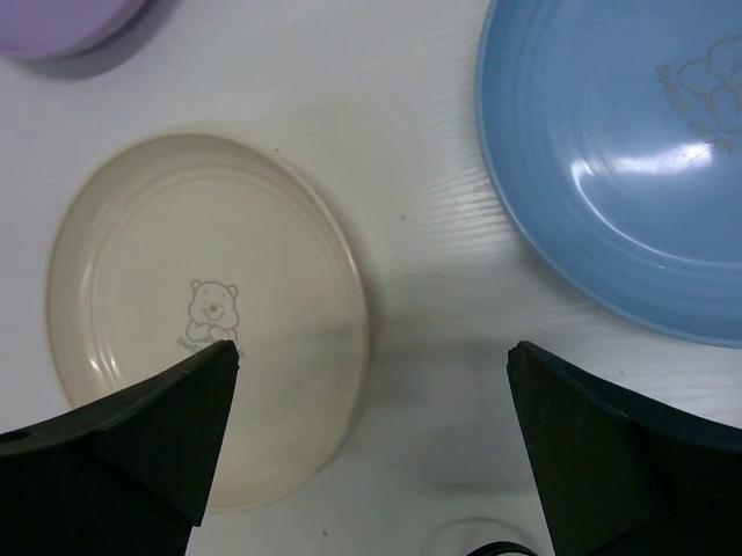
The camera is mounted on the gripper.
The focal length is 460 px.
To move the cream plate at (197, 242) away from the middle of the image, do I slide it left or right?
Answer:
Left
If the photo were rotated a quarter turn clockwise, would the lilac plate at (37, 28) end up nearer the bottom or top?
Answer:
Top
